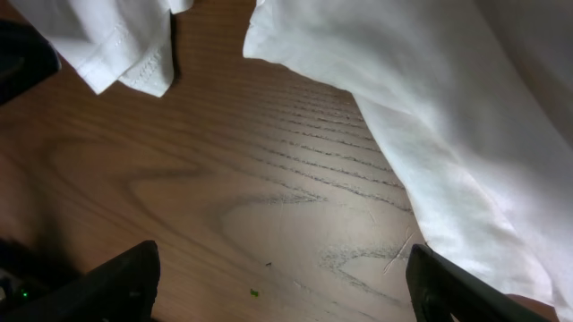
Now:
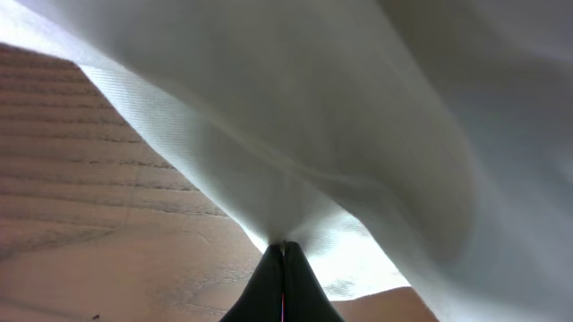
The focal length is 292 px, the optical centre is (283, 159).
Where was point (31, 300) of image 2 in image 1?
[237, 239]
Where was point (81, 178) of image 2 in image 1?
[317, 161]
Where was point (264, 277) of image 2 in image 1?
on the gripper
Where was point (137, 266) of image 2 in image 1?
[319, 228]
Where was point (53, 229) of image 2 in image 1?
[281, 190]
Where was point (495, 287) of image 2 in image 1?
out of view
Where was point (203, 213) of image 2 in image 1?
[381, 198]
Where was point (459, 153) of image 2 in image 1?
out of view
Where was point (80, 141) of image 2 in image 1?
[328, 140]
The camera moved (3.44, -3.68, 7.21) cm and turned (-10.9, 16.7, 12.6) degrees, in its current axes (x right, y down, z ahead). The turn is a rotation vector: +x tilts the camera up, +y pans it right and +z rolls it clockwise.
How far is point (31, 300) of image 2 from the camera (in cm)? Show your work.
Same point in image 1: (237, 239)
Lens distortion: small
With the camera's turn undone = (237, 239) rotated by (10.9, -16.7, -12.6) degrees = (161, 204)
Disparity in x = 161 − 31 = 130 px
Pixels from centre = 161 − 283 = -122 px
Depth = (focal length × move right − pixels from centre × move ahead) / disparity = (292 × 3.44 − (-122) × 7.21) / 130 = (1004.48 − (-879.62)) / 130 = 1884.1 / 130 = 14.5 cm
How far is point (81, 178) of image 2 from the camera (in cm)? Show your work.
Same point in image 1: (317, 161)
Lens distortion: small
With the camera's turn undone = (317, 161) rotated by (10.9, -16.7, -12.6) degrees = (225, 107)
Disparity in x = 225 − 81 = 144 px
Pixels from centre = 225 − 283 = -58 px
Depth = (focal length × move right − pixels from centre × move ahead) / disparity = (292 × 3.44 − (-58) × 7.21) / 144 = (1004.48 − (-418.18)) / 144 = 1422.66 / 144 = 9.9 cm
